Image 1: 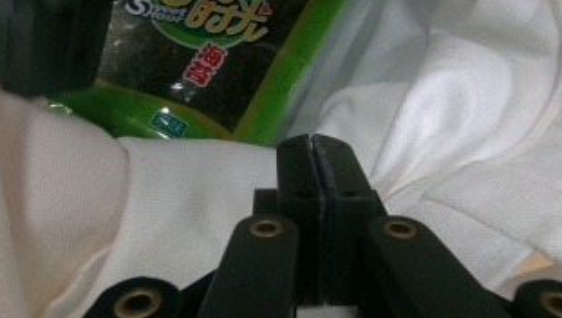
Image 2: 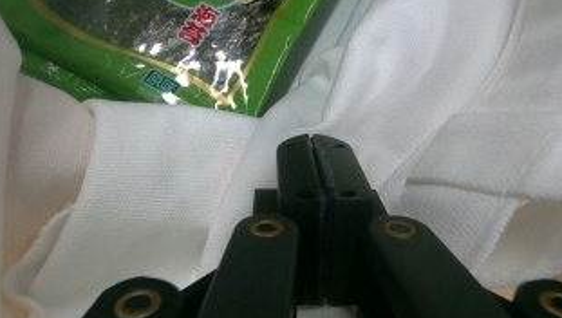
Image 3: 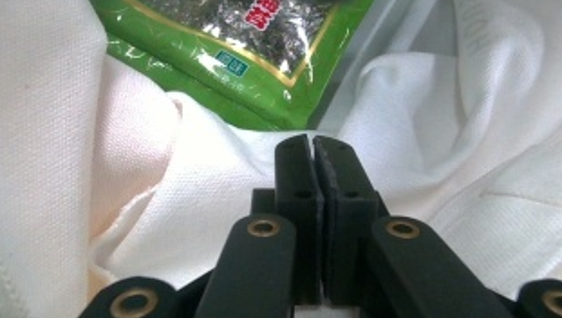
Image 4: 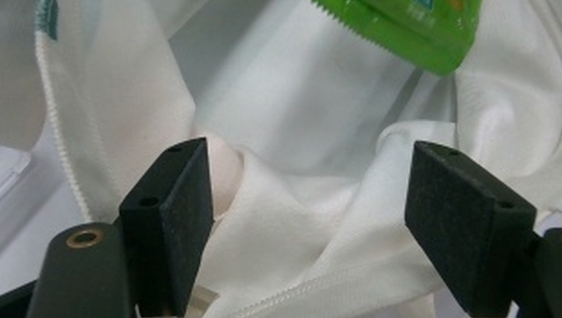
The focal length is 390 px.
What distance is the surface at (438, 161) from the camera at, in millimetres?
About 96 mm
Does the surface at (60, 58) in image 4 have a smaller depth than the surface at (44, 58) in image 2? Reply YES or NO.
YES
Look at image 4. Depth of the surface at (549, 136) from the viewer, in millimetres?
About 170 mm
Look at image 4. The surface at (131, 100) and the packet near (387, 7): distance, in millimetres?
About 95 mm
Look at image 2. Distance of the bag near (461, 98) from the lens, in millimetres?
About 141 mm
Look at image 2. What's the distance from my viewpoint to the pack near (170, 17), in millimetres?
About 158 mm
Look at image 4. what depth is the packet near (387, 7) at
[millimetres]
About 141 mm
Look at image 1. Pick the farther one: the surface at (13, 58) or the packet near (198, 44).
The packet near (198, 44)
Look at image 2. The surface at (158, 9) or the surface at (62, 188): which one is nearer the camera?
The surface at (62, 188)
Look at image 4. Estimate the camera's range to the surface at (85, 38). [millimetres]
About 121 mm
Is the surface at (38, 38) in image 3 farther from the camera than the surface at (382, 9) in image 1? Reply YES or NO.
NO
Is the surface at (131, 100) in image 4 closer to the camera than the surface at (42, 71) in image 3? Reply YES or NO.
NO
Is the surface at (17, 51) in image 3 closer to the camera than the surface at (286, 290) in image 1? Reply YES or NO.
NO
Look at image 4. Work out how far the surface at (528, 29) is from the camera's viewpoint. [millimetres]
About 192 mm
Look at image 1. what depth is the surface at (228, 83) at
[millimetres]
About 160 mm
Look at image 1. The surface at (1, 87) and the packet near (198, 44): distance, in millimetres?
About 77 mm
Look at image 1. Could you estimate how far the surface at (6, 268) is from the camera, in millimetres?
About 85 mm
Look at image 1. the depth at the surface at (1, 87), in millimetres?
About 106 mm
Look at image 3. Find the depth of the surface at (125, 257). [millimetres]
About 111 mm
